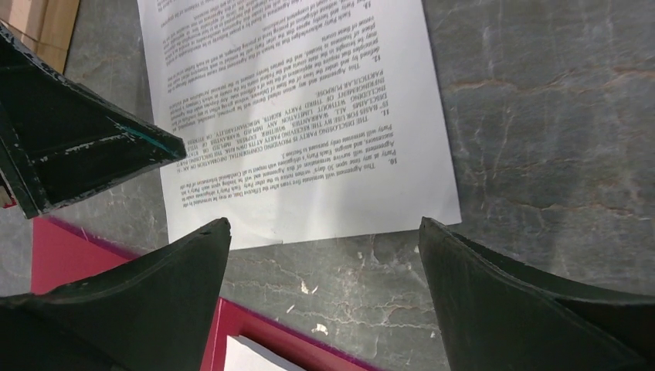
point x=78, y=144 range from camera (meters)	0.163
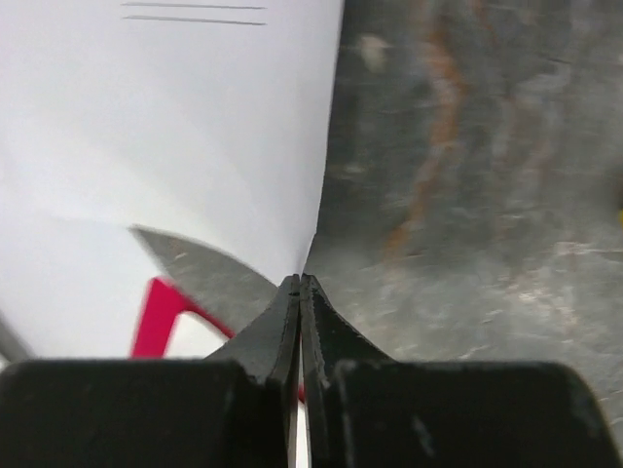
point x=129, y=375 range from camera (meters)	0.033
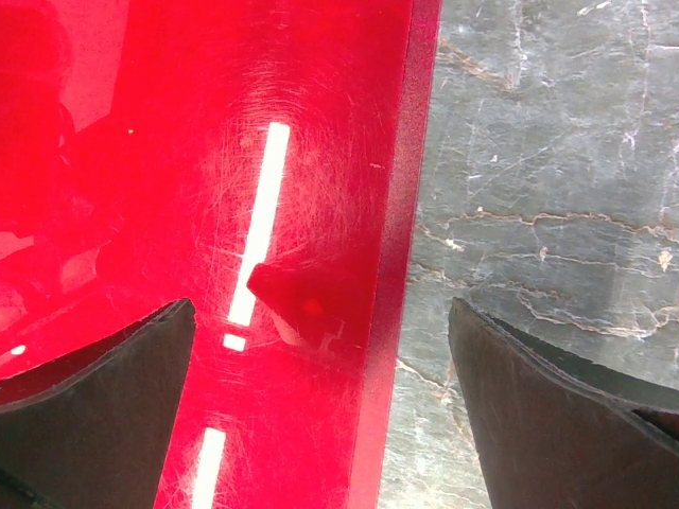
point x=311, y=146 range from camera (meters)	0.159
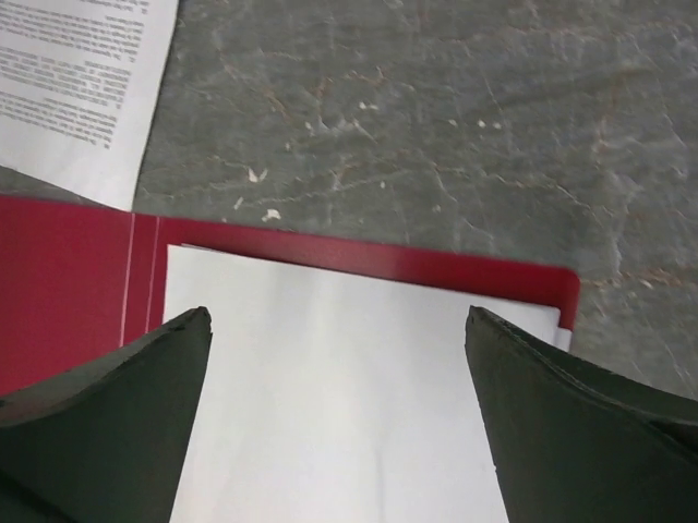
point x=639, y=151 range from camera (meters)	0.206
